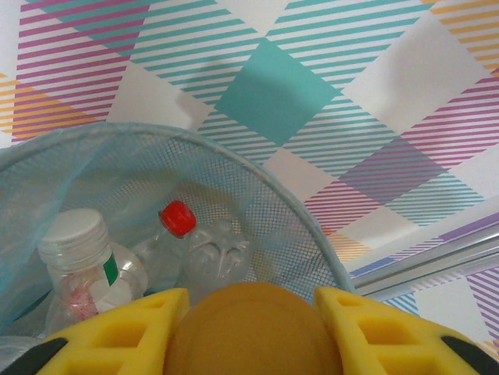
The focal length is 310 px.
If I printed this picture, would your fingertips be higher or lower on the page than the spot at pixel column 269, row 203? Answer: Lower.
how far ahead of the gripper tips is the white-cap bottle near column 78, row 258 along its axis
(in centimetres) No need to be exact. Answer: 9 cm.
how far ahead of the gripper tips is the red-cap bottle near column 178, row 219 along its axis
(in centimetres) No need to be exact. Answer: 16 cm.
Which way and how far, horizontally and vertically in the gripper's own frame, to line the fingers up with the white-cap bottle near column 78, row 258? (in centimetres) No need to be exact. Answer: Left 11 cm and down 5 cm.
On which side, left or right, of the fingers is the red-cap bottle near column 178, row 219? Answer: Left.
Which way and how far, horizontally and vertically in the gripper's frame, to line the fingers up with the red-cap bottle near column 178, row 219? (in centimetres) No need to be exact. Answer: Left 6 cm and down 7 cm.
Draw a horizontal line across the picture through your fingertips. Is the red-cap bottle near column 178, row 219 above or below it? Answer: Above.
